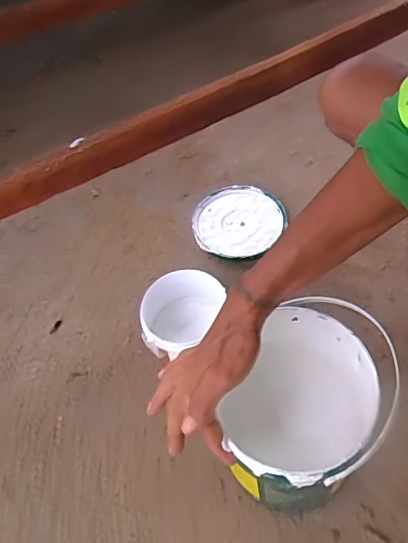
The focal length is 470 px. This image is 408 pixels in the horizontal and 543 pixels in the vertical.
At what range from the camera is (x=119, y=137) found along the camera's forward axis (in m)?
0.659

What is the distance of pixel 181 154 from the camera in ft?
3.236

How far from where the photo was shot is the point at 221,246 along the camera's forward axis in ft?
2.752

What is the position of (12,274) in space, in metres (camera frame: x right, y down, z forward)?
(-0.332, 0.001, 0.846)

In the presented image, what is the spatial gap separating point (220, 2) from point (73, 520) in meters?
1.303

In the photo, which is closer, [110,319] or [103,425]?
[103,425]

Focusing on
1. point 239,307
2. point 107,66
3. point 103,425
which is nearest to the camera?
point 239,307

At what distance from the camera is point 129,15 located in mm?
1071

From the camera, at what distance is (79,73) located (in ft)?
3.921

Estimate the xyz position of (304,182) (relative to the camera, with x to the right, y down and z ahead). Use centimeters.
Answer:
(20.2, -17.9, 91.5)

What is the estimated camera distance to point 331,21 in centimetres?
146.0

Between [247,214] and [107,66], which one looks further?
[107,66]

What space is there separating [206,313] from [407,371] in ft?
1.003

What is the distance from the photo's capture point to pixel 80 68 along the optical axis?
3.860 ft

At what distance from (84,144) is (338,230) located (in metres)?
0.405

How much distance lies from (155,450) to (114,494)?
0.227 ft

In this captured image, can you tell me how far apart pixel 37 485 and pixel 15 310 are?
10.96 inches

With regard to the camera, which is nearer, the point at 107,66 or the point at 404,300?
the point at 404,300

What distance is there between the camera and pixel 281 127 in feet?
3.456

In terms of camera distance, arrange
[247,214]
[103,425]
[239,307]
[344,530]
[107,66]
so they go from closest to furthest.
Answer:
[239,307]
[344,530]
[103,425]
[247,214]
[107,66]

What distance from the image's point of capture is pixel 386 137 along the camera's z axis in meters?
0.356

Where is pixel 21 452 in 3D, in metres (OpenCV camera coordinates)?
(-0.245, 0.240, 0.681)

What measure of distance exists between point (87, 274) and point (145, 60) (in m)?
0.717
